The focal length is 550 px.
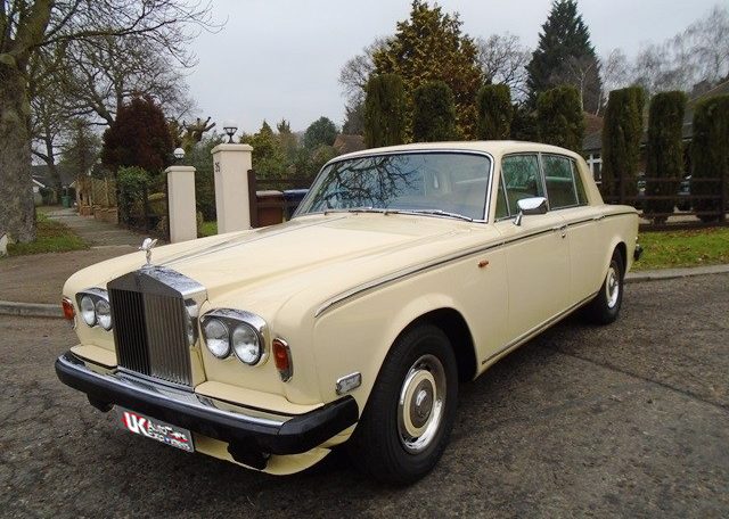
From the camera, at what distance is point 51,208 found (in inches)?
1818

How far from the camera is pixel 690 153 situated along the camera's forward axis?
522 inches

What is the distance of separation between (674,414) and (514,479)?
1.31 metres

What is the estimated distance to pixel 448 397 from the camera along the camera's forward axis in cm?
284

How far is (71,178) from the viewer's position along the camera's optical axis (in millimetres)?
65812

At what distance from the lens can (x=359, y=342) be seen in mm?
2287

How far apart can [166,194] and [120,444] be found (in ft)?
35.6

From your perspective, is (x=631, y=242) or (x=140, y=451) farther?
(x=631, y=242)

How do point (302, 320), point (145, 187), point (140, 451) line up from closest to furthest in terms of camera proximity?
1. point (302, 320)
2. point (140, 451)
3. point (145, 187)

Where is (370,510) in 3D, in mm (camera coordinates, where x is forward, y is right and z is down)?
(2455, 28, 1111)

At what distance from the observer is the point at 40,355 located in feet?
16.4

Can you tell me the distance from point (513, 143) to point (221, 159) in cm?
733

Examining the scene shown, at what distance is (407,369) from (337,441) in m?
0.48

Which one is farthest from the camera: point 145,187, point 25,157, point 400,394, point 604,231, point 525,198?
point 145,187

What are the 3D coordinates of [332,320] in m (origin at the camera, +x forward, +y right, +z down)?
(2.19, -0.13, 0.24)

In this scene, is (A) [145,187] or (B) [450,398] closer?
(B) [450,398]

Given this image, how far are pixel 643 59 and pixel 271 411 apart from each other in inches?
2900

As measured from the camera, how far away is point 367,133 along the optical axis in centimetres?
1225

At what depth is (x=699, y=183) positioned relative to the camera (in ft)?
41.8

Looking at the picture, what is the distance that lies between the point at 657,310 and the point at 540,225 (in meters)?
2.85

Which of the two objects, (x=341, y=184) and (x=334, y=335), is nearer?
(x=334, y=335)

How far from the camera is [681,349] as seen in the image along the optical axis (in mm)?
4449

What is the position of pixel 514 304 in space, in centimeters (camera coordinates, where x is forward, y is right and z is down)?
(335, 90, 27)
